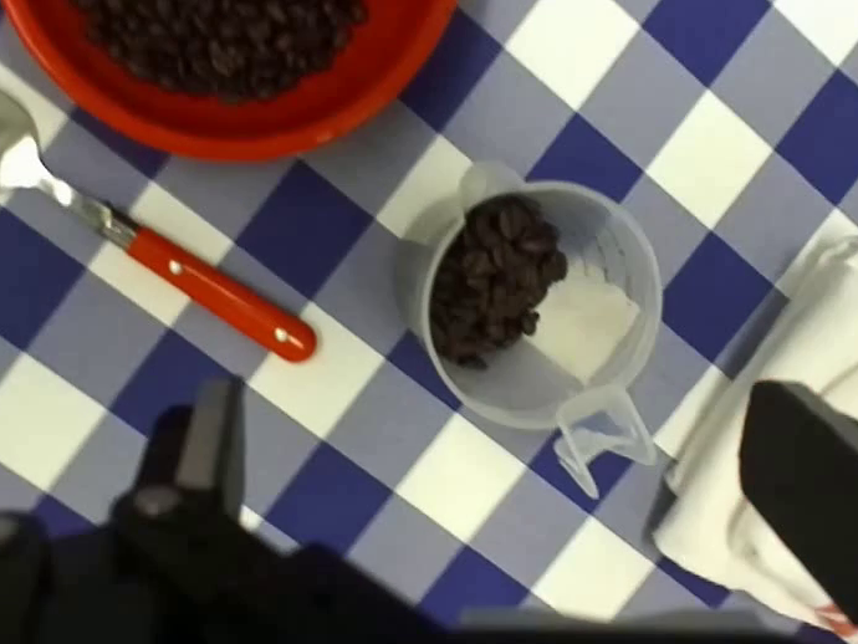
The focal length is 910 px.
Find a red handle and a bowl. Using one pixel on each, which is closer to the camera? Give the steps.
Red handle: pixel (253, 316), depth ~ 36.9 cm
Bowl: pixel (198, 127), depth ~ 32.4 cm
Depths: 32.4 < 36.9
Closer to the camera: bowl
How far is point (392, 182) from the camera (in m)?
0.379
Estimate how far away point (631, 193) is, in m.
0.392
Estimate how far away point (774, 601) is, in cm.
40.9
